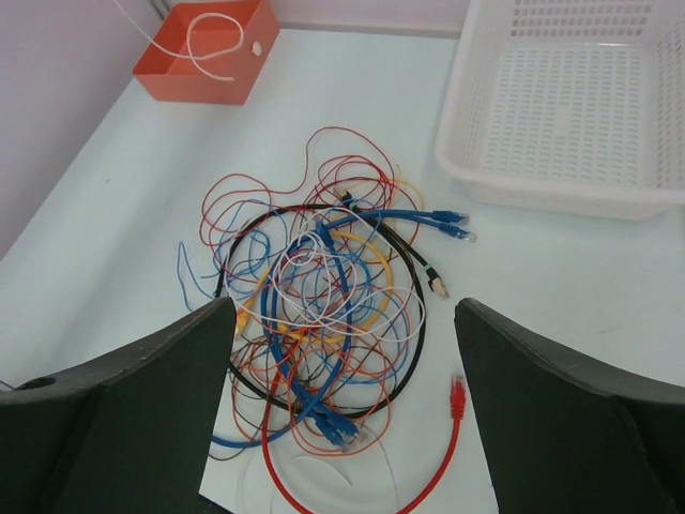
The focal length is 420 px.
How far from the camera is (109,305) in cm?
57.7

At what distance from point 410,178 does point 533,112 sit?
18.2 centimetres

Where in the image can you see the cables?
[332,300]

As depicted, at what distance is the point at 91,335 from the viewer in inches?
22.13

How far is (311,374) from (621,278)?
1.138 feet

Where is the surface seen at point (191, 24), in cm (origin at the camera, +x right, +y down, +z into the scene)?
(-29.5, -44.5, 78.2)

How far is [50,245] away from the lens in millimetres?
652

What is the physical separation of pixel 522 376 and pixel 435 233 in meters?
0.426

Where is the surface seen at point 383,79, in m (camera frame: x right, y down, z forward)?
(0.056, -0.276, 0.641)

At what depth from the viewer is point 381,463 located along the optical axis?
41.6 centimetres

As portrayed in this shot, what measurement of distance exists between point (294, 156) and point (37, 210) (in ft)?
1.498

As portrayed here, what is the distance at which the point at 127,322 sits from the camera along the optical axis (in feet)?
1.830

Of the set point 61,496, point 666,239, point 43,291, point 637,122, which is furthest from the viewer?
point 43,291

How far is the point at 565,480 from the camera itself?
0.075 metres

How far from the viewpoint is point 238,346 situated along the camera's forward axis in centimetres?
50.4

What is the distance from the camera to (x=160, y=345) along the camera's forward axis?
98mm

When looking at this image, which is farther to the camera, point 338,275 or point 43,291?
point 43,291

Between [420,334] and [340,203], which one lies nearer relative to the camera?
[420,334]
